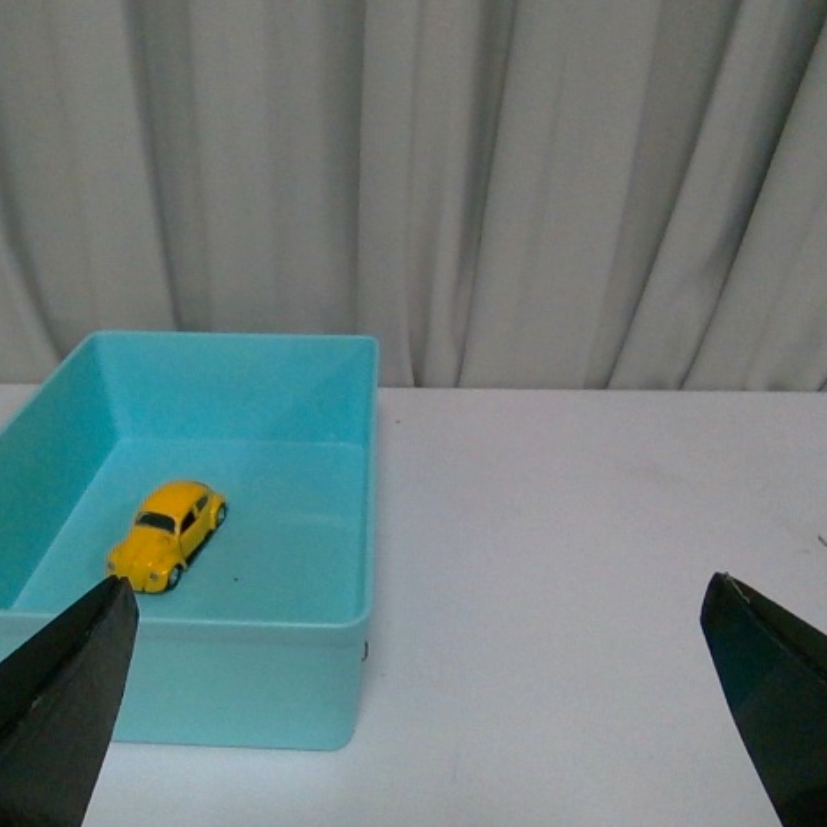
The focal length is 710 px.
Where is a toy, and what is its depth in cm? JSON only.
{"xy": [182, 512], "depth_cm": 45.5}
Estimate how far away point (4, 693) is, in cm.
7.4
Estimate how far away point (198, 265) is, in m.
0.619
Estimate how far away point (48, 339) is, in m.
0.655
